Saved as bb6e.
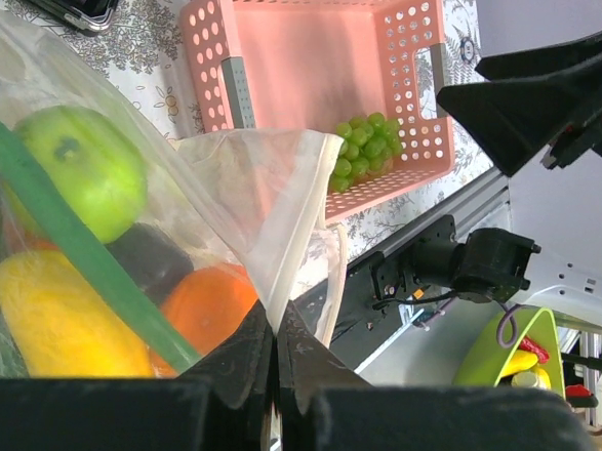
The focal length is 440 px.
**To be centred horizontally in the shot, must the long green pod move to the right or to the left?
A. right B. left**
A.

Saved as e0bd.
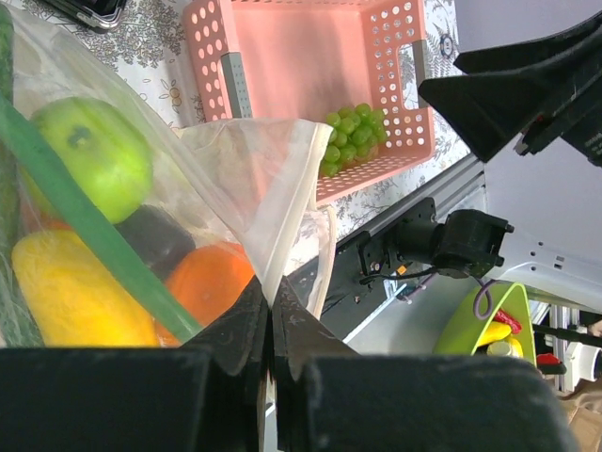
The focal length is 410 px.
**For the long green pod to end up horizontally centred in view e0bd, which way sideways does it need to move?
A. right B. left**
A.

